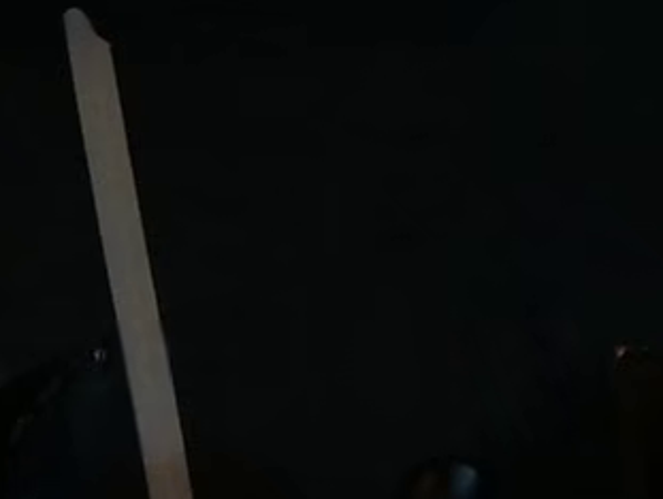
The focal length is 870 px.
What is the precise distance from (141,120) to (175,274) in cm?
12.7

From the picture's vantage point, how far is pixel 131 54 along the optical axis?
2.288 ft

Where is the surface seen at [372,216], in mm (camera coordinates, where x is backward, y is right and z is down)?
(-697, 33, -27)

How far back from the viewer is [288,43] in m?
0.706

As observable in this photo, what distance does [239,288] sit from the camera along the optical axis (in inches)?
27.01

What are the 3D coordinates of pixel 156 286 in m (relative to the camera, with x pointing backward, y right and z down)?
(-0.683, -0.138, 0.029)

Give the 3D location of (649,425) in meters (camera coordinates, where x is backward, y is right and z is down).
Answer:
(-0.104, 0.039, 0.021)

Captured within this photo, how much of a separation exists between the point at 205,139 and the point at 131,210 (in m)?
0.082

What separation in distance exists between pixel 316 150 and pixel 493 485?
30.3 cm

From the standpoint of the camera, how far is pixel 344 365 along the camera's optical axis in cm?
68.3

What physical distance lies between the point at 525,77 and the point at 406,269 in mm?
188

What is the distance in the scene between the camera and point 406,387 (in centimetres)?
68.4

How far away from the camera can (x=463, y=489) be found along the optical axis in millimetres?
670

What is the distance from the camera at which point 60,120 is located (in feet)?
2.255

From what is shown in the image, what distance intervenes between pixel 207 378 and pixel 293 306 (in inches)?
3.49

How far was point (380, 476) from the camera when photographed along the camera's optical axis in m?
0.675

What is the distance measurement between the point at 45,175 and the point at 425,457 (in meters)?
0.376

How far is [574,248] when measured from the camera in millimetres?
704
